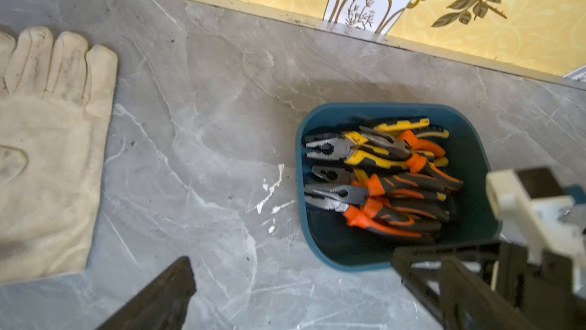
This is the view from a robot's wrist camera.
Horizontally, the teal storage box located at [476, 160] is offset from the gripper to the right.
From the end effector fingertips to the cream work glove located at [20, 152] it is 33 centimetres.
The fingertips would draw level with the teal storage box located at [476, 160] after a forward move of 20 centimetres.
